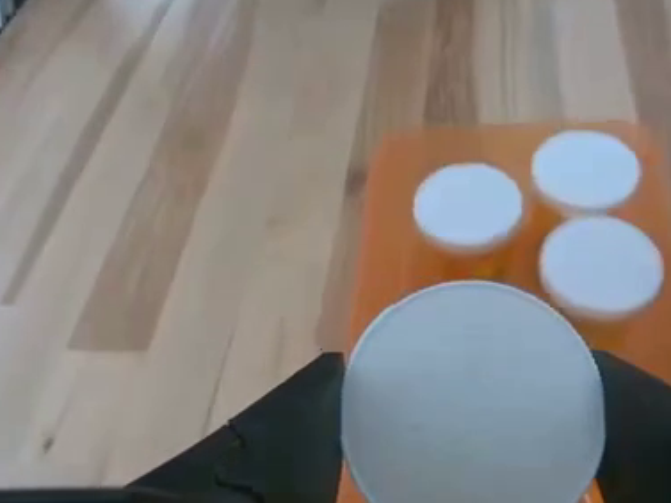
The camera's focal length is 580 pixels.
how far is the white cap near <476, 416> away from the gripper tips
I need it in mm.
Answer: 15 millimetres
